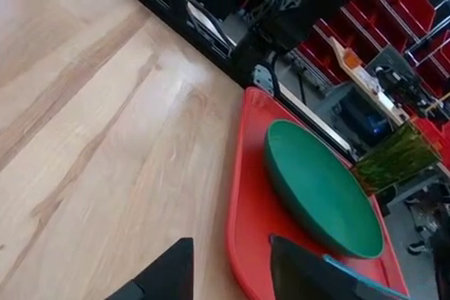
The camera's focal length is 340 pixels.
Is the red tray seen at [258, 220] right of the gripper or left of it? Answer in a sentence. -> With the gripper as reference, the red tray sits to the right.
How far must the jaws travel forward to reach the level of the red tray? Answer in a sentence. -> Moving straight along its axis, the tool tip reaches the level of the red tray after 0.280 m.
